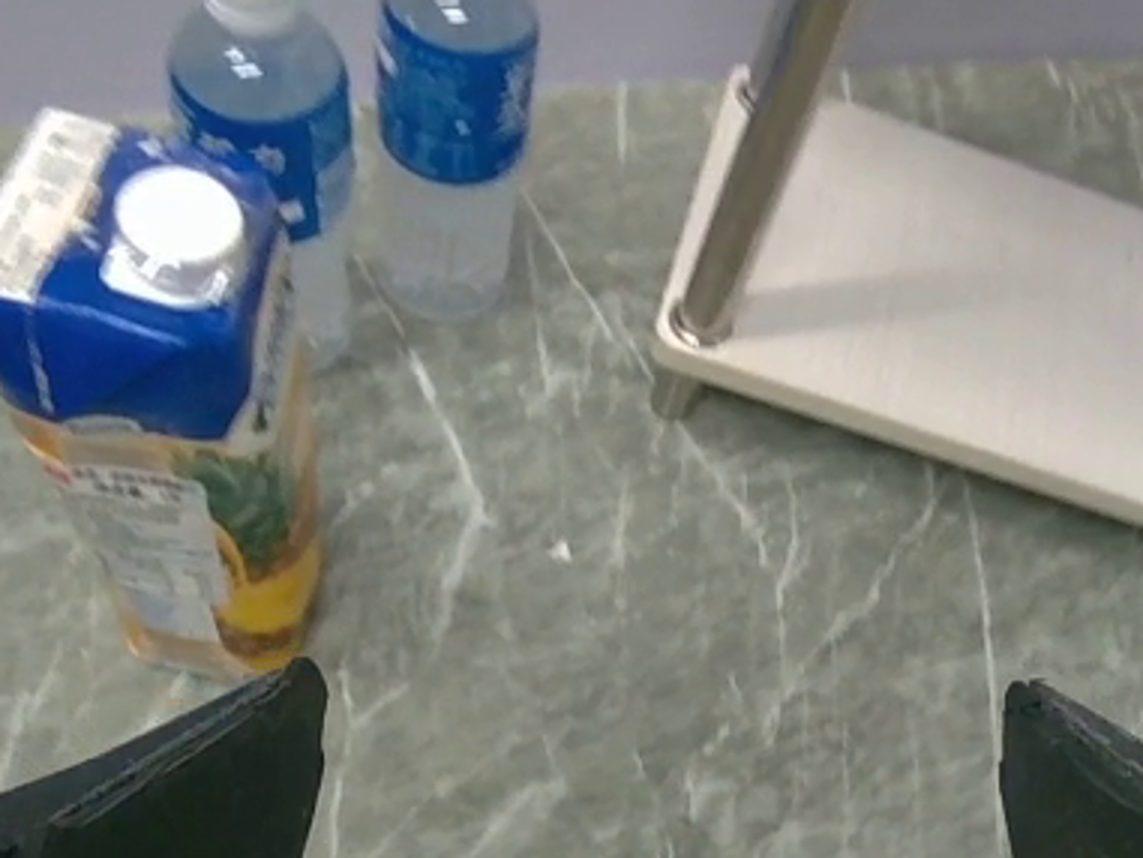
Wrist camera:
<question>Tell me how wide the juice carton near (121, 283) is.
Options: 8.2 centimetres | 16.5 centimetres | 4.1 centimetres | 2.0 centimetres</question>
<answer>8.2 centimetres</answer>
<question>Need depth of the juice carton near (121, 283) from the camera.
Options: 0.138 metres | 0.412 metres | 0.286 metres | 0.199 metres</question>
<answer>0.286 metres</answer>
